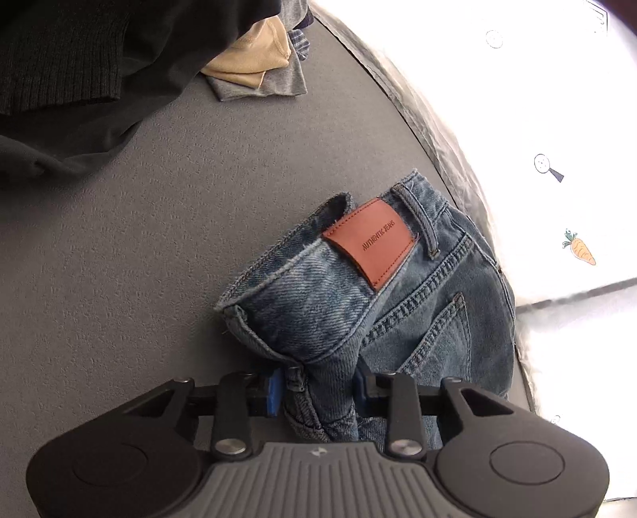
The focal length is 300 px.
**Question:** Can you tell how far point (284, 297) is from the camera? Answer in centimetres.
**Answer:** 11.7 centimetres or so.

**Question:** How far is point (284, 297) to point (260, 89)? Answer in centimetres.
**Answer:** That's roughly 19.8 centimetres.

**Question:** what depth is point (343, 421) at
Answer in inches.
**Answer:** 5.1 inches.

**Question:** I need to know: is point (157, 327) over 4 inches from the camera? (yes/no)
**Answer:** yes

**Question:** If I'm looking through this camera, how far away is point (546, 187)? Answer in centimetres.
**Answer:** The camera is 32.0 centimetres from point (546, 187).

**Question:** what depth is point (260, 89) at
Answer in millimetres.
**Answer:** It's roughly 205 millimetres from the lens.

